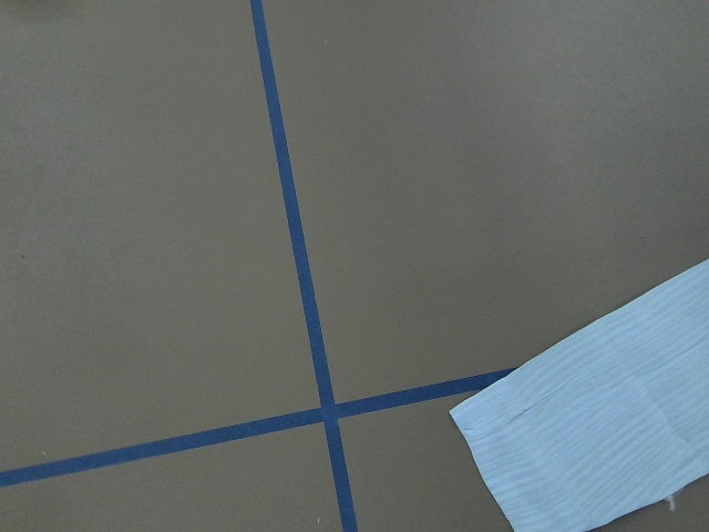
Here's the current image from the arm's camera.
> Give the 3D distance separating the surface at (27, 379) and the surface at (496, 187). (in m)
0.374 metres
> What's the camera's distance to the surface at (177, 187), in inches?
15.8 inches
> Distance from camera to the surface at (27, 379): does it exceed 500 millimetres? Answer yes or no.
No
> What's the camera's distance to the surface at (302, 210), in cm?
39.6 centimetres
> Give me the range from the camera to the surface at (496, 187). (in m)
0.397 metres
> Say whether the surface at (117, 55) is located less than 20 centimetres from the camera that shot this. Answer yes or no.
No
